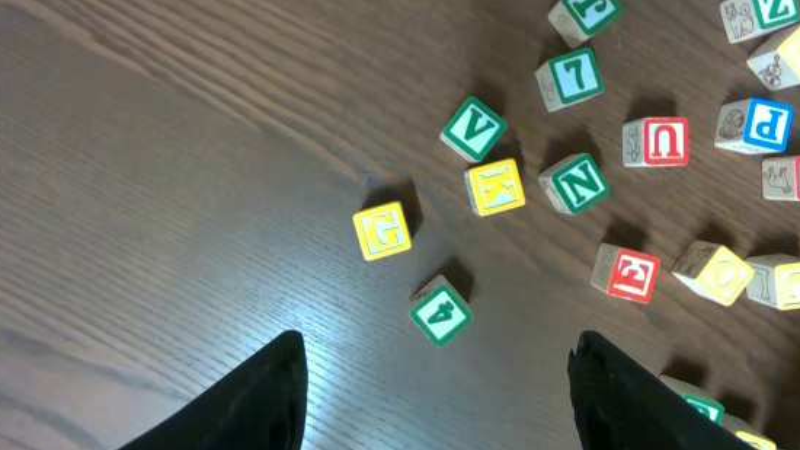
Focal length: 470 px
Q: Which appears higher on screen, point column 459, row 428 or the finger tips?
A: The finger tips
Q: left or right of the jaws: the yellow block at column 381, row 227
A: Left
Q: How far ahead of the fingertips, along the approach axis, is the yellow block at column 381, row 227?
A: 7.1 inches
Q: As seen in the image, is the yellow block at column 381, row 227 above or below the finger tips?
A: Above
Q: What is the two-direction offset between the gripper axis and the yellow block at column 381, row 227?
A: 1.3 inches left, then 3.0 inches down
